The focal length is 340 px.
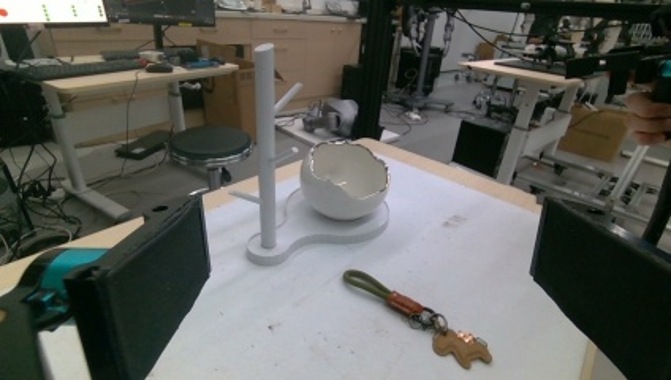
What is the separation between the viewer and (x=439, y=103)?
13.266 ft

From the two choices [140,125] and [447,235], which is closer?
[447,235]

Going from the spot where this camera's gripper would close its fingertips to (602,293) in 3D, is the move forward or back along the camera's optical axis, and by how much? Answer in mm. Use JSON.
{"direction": "back", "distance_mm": 40}

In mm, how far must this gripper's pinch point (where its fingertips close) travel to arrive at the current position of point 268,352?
278

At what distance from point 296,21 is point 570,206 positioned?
329.2 centimetres

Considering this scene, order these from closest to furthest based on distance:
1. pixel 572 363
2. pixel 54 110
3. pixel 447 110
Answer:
pixel 572 363 < pixel 54 110 < pixel 447 110

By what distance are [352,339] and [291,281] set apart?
0.350ft

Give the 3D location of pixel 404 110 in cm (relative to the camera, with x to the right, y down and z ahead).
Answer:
(80.9, -90.3, 393.5)

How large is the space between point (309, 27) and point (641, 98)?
310.6cm

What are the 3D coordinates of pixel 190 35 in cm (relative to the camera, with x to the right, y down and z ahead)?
(-98.6, -105.5, 234.6)

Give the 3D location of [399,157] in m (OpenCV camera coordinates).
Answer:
(0.156, -0.074, 0.814)

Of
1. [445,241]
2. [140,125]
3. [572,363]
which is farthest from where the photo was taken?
[140,125]

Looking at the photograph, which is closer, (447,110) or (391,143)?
(391,143)

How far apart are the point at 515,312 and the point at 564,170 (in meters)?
2.76

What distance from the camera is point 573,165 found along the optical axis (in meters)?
2.58

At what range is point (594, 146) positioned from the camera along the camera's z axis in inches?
108.50

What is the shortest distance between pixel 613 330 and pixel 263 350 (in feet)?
1.04

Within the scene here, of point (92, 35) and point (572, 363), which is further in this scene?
point (92, 35)

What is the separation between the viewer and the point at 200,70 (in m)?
1.55

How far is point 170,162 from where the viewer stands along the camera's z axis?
209.9 cm

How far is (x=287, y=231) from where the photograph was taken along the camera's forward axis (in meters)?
0.49

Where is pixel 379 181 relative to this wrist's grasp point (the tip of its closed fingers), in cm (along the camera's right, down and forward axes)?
(5.9, -1.8, 41.6)

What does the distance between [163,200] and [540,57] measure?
8.499 feet

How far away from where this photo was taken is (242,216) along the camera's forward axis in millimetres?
537

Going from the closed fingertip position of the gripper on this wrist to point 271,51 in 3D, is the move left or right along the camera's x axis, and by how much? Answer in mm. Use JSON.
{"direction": "left", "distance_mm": 73}

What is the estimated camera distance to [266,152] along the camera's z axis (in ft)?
1.27

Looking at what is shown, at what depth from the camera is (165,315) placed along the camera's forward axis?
0.227ft
